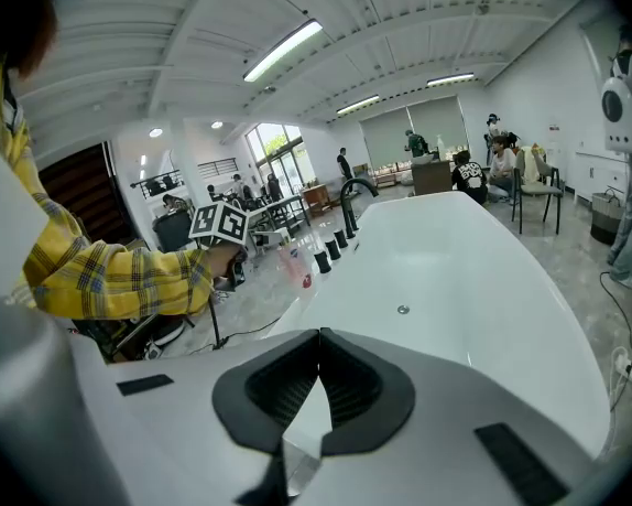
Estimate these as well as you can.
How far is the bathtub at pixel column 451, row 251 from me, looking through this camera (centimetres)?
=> About 100 cm from the camera.
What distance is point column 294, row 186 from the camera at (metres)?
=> 5.58 m, roughly.
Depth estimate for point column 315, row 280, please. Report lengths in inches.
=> 24 in.
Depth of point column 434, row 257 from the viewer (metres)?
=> 1.08 m.
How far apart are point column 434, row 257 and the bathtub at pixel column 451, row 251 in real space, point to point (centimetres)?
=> It's about 14 cm.
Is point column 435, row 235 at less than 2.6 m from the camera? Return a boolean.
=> true
